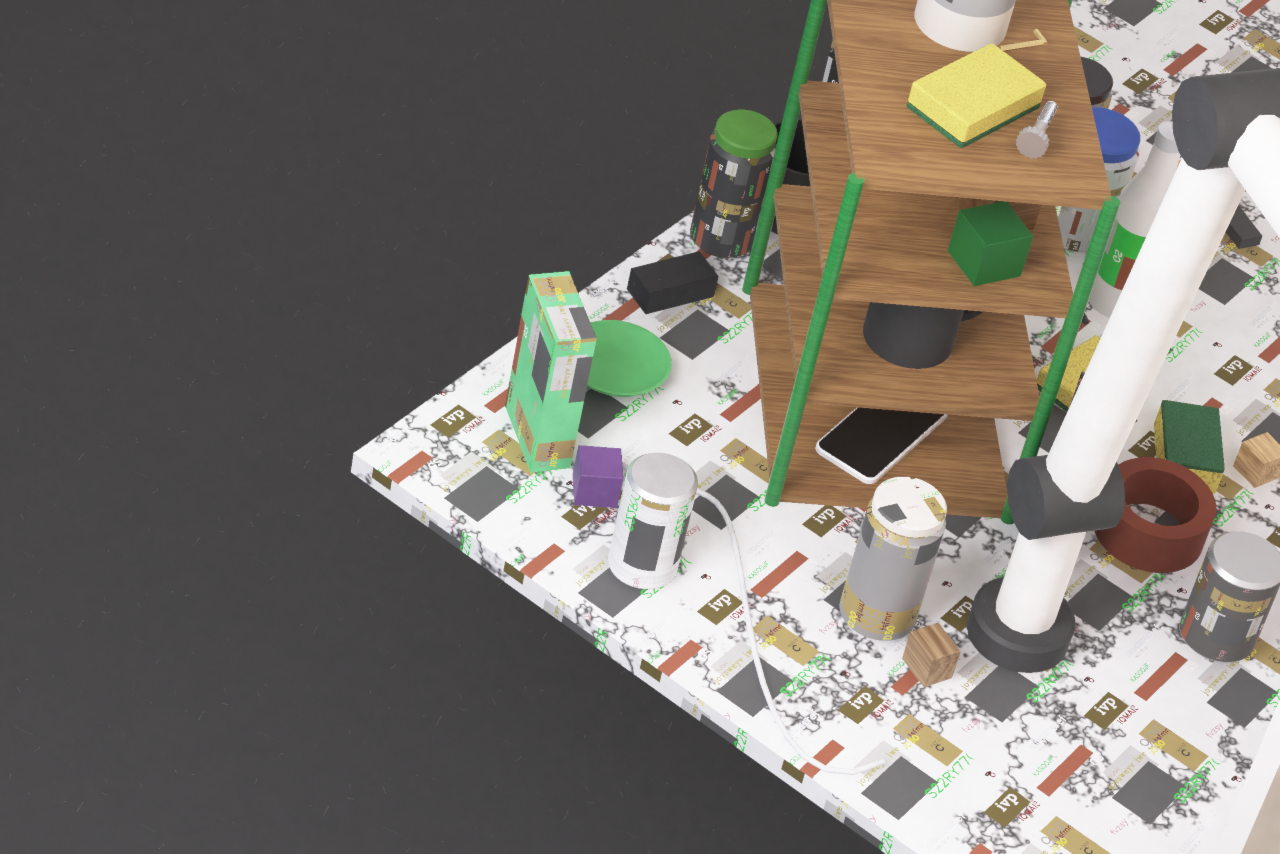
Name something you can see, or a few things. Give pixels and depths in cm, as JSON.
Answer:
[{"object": "can", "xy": [1231, 597], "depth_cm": 331.2}, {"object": "phone", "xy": [875, 440], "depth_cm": 349.0}]

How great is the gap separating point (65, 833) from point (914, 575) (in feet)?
3.497

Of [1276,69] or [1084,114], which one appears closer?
[1276,69]

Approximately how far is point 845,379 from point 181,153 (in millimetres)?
1523

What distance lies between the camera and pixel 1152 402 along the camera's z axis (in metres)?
3.624

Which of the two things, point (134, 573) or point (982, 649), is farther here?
point (134, 573)

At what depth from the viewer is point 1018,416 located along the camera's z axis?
11.060 ft

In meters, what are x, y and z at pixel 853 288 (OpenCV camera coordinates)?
(0.194, -0.126, 3.251)

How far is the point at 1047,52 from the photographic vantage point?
3.330m

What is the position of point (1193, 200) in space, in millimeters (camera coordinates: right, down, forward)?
(448, -183, 2893)

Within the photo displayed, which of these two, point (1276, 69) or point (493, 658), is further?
point (493, 658)

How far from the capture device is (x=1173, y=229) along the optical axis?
9.596 feet

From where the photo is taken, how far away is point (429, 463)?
339.8 centimetres

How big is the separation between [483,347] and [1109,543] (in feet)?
3.980

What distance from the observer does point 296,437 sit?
4290 millimetres

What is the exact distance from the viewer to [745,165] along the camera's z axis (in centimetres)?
358.5

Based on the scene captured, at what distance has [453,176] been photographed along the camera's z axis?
15.353 feet

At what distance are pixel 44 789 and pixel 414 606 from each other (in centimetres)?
50.5
